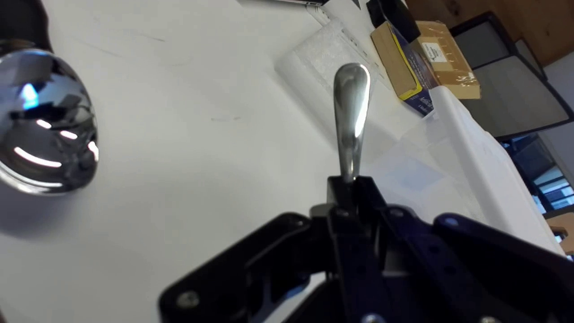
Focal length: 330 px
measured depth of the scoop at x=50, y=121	13.6 centimetres
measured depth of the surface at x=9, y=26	14.2 centimetres
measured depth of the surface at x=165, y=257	17.4 centimetres
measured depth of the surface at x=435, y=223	12.3 centimetres
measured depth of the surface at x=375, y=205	13.8 centimetres
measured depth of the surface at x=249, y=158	26.0 centimetres
